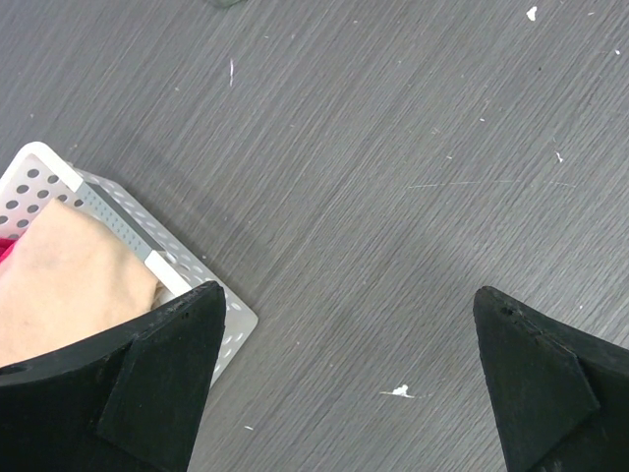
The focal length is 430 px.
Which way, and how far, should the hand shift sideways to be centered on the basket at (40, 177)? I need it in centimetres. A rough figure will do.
24 centimetres left
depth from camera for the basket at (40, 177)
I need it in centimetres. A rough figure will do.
32 centimetres
